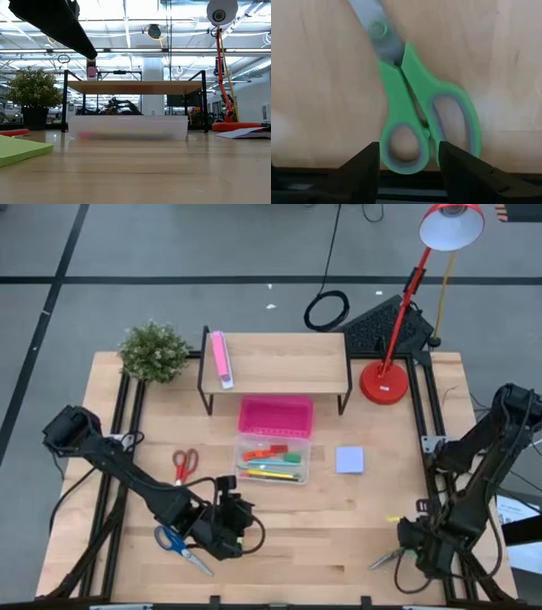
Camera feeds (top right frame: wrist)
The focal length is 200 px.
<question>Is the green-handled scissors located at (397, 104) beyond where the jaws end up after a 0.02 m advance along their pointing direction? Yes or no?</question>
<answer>yes</answer>
